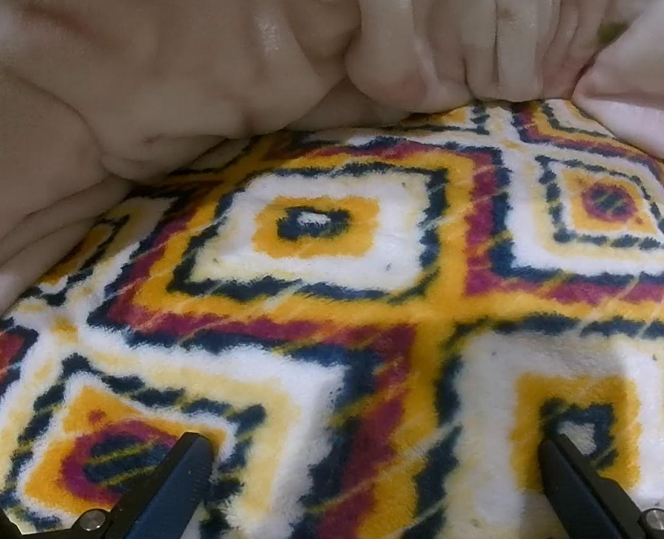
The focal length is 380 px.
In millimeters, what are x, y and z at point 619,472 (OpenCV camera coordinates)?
(85, 58, 78)

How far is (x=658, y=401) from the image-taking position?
9.0 centimetres

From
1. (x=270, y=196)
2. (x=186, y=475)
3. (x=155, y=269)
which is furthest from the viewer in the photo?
(x=270, y=196)

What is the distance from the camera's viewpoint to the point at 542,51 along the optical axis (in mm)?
176

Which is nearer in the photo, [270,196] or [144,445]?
[144,445]

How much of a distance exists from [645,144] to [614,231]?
0.14 metres

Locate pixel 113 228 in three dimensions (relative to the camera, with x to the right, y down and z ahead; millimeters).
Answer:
(-108, -23, 166)

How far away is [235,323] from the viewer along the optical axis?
0.12m

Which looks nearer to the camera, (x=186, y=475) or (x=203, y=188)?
(x=186, y=475)

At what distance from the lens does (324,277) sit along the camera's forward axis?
0.13m

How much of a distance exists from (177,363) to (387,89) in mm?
144

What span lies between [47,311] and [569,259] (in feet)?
0.74

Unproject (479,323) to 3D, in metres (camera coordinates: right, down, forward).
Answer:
(0.048, 0.017, 0.117)

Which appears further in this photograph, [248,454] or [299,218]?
[299,218]

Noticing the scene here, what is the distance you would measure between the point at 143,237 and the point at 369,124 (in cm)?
12.9

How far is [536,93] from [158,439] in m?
0.27

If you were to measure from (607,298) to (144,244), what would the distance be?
7.62 inches

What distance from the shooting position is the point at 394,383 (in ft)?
0.35

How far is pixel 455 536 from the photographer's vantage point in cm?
7.6

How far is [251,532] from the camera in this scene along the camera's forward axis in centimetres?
8.1

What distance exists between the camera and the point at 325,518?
0.08 m

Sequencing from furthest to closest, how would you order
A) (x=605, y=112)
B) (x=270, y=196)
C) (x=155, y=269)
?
(x=605, y=112)
(x=270, y=196)
(x=155, y=269)

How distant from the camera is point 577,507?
62 millimetres
